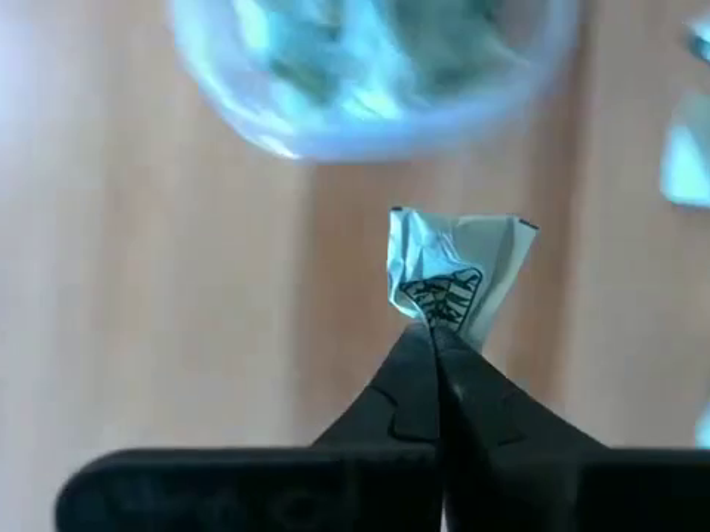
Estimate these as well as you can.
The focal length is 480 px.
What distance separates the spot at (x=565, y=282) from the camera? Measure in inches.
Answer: 5.6 inches
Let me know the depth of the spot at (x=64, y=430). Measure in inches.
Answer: 6.8 inches
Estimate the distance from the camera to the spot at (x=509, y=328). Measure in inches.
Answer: 5.7 inches
